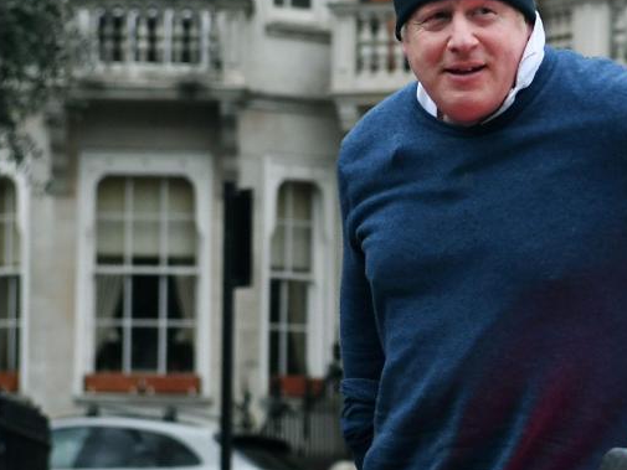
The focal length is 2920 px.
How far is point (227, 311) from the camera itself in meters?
20.5

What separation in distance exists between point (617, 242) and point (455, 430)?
0.46 meters

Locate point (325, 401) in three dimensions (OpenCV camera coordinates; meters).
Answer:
(0.14, 1.92, 33.65)

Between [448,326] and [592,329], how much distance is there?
0.26 meters

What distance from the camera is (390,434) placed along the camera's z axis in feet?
17.8

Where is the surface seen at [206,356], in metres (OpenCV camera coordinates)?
(-1.22, 1.39, 33.49)

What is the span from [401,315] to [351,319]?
40 cm

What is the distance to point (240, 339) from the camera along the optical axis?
33.6 meters

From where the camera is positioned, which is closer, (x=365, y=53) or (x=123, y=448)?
(x=123, y=448)

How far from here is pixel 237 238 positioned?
21.5m

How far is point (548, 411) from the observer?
17.2ft

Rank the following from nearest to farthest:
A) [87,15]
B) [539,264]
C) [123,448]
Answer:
[539,264], [123,448], [87,15]

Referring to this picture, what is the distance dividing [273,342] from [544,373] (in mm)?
28900

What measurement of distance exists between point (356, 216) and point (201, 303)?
27827 mm

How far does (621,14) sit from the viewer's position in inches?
1285

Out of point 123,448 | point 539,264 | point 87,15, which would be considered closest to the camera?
point 539,264

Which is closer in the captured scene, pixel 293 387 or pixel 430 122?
pixel 430 122

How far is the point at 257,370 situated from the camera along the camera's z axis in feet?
110

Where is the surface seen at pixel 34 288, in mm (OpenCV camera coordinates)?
(-3230, 617, 33874)

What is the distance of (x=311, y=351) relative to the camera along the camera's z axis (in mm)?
34208

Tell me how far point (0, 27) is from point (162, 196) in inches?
414

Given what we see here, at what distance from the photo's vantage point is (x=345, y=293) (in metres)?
5.81

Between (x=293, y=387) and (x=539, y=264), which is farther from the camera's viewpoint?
(x=293, y=387)
